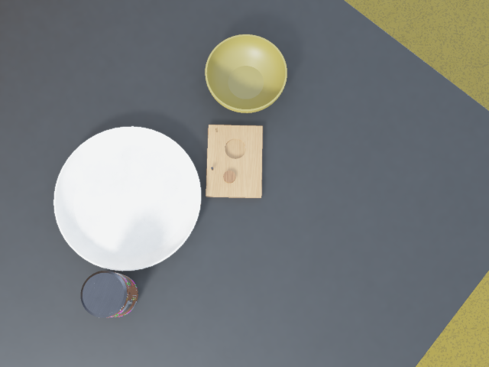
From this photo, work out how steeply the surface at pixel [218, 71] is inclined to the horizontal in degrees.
Around 39°

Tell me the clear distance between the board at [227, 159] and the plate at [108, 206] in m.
Around 0.013 meters

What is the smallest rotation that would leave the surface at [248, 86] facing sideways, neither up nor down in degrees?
Around 90°

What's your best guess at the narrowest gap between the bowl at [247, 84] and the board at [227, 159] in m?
Around 0.026 meters

